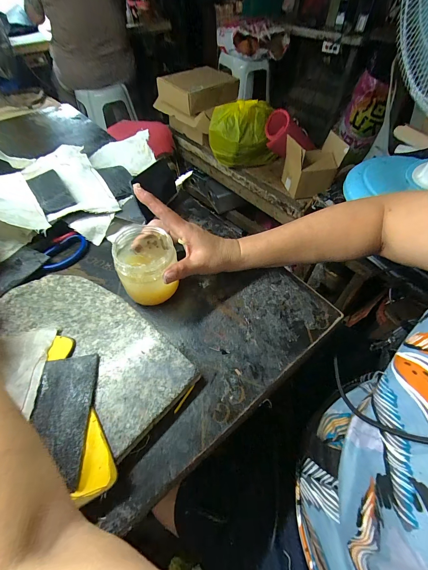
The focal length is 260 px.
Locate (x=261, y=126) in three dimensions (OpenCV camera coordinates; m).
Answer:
(0.168, -0.558, 0.916)

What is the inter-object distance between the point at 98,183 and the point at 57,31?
4.481 ft

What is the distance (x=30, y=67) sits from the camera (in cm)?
147.6

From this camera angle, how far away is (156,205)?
1.024ft

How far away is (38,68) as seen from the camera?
1.489 m

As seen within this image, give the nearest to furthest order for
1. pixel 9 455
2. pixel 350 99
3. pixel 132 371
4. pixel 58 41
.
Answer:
1. pixel 9 455
2. pixel 132 371
3. pixel 58 41
4. pixel 350 99

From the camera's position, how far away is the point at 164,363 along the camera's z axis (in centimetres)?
28.8

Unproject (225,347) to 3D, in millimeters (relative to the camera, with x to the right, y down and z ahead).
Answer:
(14, 77, 316)

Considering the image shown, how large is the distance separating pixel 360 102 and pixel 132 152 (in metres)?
1.534

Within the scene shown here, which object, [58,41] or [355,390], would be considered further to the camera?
[58,41]

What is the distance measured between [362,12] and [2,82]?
1.892 m

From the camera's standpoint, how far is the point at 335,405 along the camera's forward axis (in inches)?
13.71

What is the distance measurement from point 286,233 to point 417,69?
44.9 centimetres

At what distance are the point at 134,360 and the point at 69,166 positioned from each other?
1.409 ft

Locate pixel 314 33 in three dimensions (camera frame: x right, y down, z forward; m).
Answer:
(0.604, -1.506, 1.556)

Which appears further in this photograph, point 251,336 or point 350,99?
point 350,99

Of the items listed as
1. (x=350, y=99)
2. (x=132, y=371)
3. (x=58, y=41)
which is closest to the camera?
(x=132, y=371)

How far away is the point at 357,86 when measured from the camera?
4.785 feet

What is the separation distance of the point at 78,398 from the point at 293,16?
2356 mm

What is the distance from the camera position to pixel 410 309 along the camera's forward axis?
0.765m

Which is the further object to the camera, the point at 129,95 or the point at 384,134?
the point at 129,95

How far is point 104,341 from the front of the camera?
30.5 cm

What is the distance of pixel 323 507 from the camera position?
0.290m
